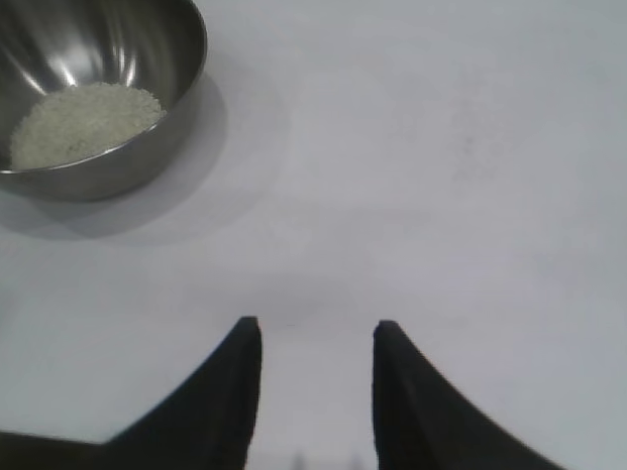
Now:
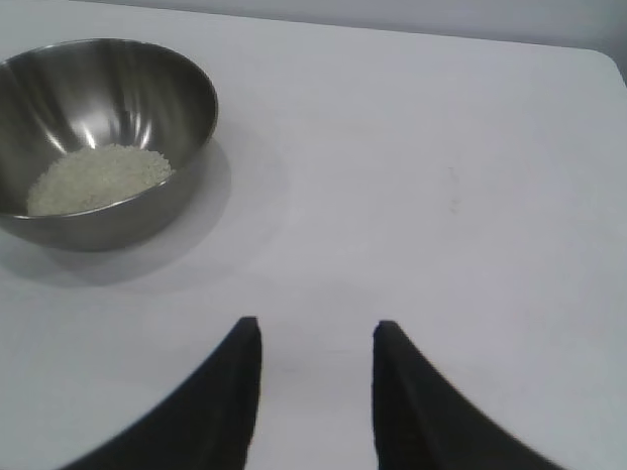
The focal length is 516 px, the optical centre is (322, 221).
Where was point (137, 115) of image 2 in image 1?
[120, 49]
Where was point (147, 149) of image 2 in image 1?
[135, 87]
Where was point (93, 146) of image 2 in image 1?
[76, 85]
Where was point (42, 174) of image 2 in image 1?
[25, 119]
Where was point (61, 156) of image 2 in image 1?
[42, 97]
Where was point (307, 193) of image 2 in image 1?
[307, 131]
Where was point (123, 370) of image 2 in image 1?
[127, 323]
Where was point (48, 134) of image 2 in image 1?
[24, 74]
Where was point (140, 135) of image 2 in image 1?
[125, 71]
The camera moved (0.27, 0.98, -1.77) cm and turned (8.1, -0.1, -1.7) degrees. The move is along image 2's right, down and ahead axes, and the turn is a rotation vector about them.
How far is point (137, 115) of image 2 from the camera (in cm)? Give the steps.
Match in image 1: (120, 49)
Lens distortion: small
With the camera's turn undone = (120, 49) rotated by (-8.1, 0.1, 1.7) degrees = (132, 121)
Shift in y = 121 − 115 = 6 px, too small to triangulate
Depth by eye ≈ 43.2 cm
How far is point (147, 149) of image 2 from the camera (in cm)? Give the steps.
Match in image 1: (135, 87)
Lens distortion: small
With the camera's turn undone = (135, 87) rotated by (-8.1, 0.1, 1.7) degrees = (144, 157)
Shift in y = 157 − 149 = 8 px, too small to triangulate
Depth by eye ≈ 42.8 cm
